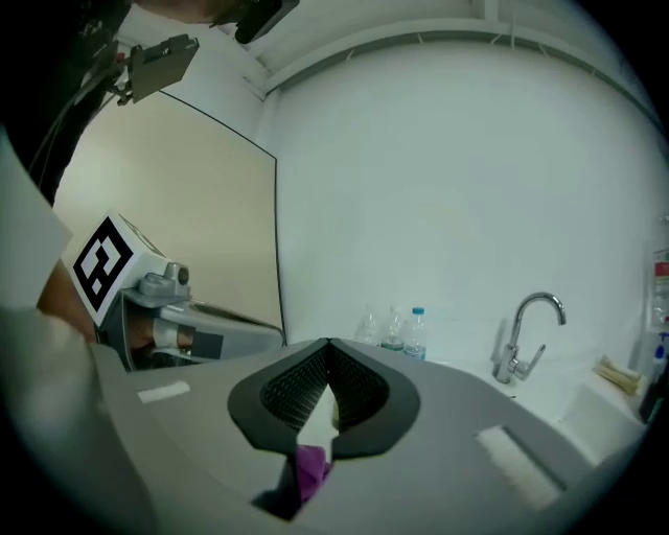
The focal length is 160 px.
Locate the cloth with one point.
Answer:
(310, 469)

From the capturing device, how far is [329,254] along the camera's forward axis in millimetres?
622

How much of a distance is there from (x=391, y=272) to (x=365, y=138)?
0.590 m

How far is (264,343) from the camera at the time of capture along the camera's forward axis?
0.120m

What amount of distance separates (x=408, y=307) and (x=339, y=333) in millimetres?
274

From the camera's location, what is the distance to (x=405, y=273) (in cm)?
48.8

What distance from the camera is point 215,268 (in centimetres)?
48.8

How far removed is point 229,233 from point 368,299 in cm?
58.5

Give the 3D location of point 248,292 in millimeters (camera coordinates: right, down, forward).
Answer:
(-343, 109, 580)

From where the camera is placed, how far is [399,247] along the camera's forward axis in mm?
501

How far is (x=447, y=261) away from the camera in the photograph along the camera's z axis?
427mm

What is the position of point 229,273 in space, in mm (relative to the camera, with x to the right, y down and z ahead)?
(-393, 32, 529)

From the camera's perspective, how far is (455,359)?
382 millimetres

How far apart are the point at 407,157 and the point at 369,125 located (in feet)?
0.875

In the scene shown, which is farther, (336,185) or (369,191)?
(336,185)

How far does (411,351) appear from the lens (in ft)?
1.237

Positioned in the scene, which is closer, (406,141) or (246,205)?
(406,141)
